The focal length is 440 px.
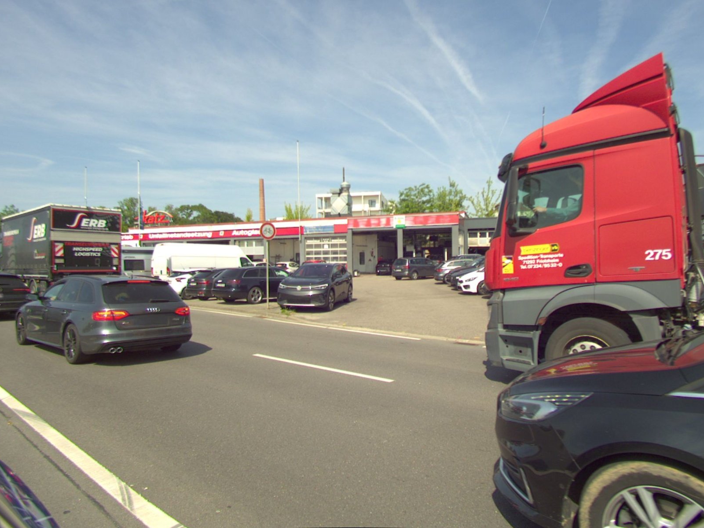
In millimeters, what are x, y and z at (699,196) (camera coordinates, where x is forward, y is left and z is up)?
(4517, -3599, 676)

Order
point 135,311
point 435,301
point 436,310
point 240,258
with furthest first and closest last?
point 240,258, point 435,301, point 436,310, point 135,311

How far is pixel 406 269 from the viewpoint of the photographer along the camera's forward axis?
32.5m

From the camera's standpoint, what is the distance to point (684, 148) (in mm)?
4578

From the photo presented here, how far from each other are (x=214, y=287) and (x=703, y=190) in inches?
612

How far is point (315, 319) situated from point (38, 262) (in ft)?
40.6

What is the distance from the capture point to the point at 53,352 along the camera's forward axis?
8143 millimetres

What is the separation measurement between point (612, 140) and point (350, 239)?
3372 centimetres

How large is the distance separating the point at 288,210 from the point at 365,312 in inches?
1958

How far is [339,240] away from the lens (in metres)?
45.0

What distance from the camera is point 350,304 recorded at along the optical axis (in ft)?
58.0

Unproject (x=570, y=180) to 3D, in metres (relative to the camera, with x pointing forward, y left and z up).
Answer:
(5.31, -2.65, 0.99)

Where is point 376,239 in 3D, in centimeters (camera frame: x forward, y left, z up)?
(4373, -244, 240)

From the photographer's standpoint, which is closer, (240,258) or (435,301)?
(435,301)

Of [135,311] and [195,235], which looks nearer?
[135,311]

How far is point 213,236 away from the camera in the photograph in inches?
1707

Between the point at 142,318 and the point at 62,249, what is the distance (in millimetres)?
12692

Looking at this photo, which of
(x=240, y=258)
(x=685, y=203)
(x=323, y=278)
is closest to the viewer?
(x=685, y=203)

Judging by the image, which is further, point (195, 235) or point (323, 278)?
point (195, 235)

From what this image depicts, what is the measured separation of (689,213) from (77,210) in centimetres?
1843

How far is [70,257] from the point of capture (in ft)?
53.7

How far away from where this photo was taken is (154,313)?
637cm

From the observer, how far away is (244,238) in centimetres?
4224
